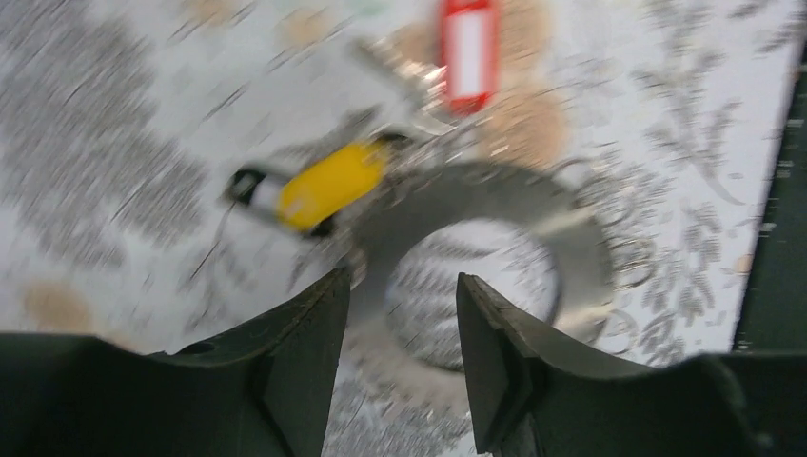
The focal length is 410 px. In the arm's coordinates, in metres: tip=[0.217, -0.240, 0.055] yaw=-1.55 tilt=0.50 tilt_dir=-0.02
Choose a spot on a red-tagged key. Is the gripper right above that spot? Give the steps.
Red-tagged key: at (469, 19)
Spot straight below the gripper: (398, 240)
Error right in the picture ≈ 0.028 m
Error up in the picture ≈ 0.091 m
Picture right, in the arm's axes = (cos(yaw), sin(yaw)) = (cos(-1.55), sin(-1.55)) = (0.021, -1.000)
Picture up, in the arm's axes = (-sin(yaw), cos(yaw)) = (1.000, 0.021)
Move = error right × picture right + error up × picture up = 0.028 × (0.021, -1.000) + 0.091 × (1.000, 0.021) = (0.092, -0.026) m
Target = tip + move = (0.217, -0.240) + (0.092, -0.026) = (0.309, -0.266) m
Distance to move = √(0.092² + (-0.026)²) = 0.096 m
Lined up (within 0.02 m)? 0.096 ≥ 0.02, so no
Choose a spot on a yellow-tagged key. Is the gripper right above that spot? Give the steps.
Yellow-tagged key: at (345, 175)
Spot straight below the gripper: (398, 240)
Error right in the picture ≈ -0.021 m
Error up in the picture ≈ 0.032 m
Picture right, in the arm's axes = (cos(yaw), sin(yaw)) = (cos(-1.55), sin(-1.55)) = (0.021, -1.000)
Picture up, in the arm's axes = (-sin(yaw), cos(yaw)) = (1.000, 0.021)
Move = error right × picture right + error up × picture up = -0.021 × (0.021, -1.000) + 0.032 × (1.000, 0.021) = (0.032, 0.022) m
Target = tip + move = (0.217, -0.240) + (0.032, 0.022) = (0.249, -0.218) m
Distance to move = √(0.032² + 0.022²) = 0.039 m
Lined up (within 0.02 m)? 0.039 ≥ 0.02, so no
